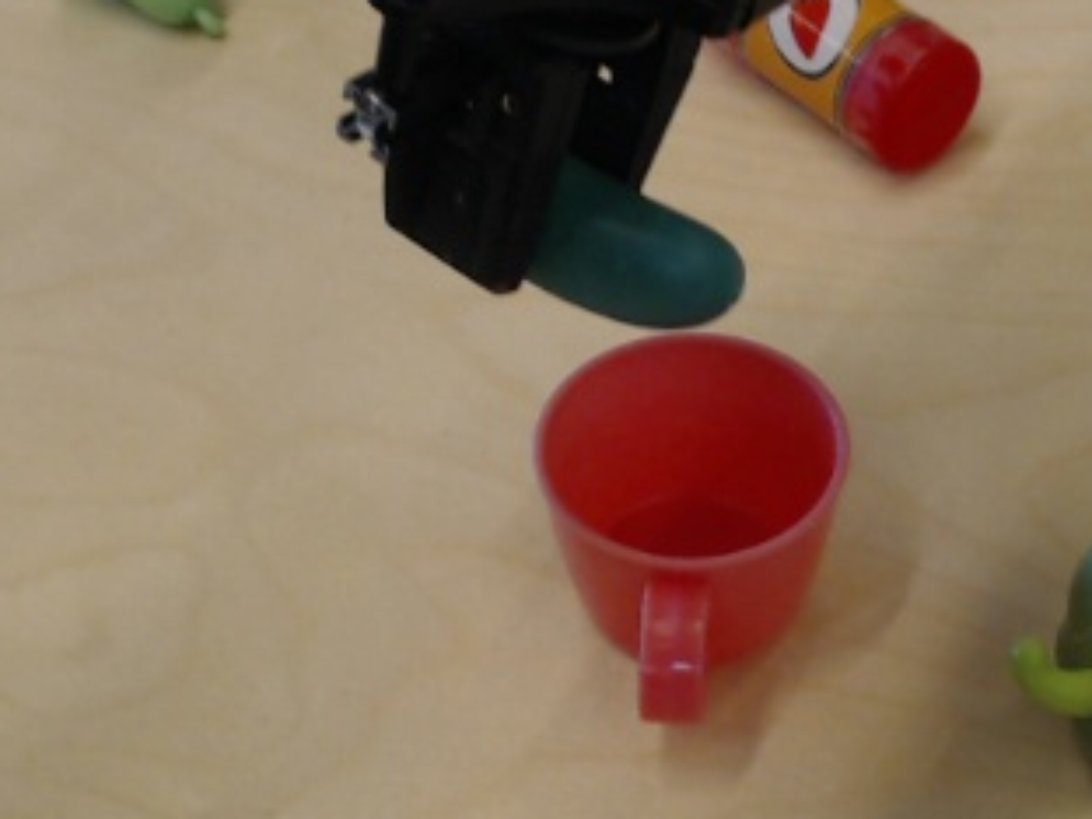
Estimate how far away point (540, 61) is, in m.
0.326
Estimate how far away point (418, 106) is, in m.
0.318
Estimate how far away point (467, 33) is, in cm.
32.7
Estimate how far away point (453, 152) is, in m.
0.353
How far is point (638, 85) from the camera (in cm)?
37.2
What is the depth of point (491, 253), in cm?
35.2
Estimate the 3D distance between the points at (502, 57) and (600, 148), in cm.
6.1
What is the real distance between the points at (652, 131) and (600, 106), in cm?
1.1
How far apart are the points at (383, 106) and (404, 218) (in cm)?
5.0
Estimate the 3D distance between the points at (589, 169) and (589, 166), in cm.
0.1
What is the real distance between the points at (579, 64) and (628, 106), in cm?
4.3
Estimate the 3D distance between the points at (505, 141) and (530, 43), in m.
0.016
